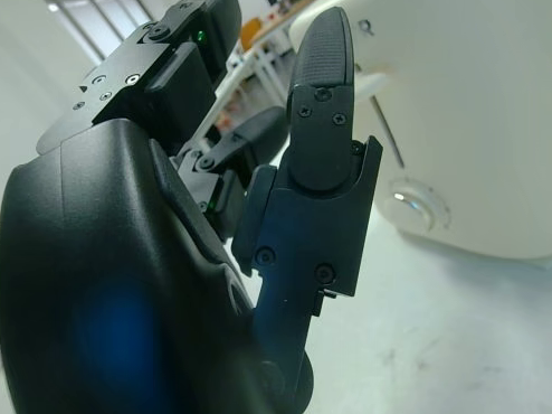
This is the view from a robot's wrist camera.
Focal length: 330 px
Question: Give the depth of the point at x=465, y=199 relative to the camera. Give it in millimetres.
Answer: 181mm from the camera.

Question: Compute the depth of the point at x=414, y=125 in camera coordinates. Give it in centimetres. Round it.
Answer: About 17cm.

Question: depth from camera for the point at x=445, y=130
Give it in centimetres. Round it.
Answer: That's 16cm.

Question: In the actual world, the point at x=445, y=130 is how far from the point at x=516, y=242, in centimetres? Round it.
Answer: Roughly 7cm.

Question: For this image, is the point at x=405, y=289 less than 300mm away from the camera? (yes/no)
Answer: yes

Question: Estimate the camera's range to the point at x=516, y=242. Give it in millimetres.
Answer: Roughly 181mm from the viewpoint.

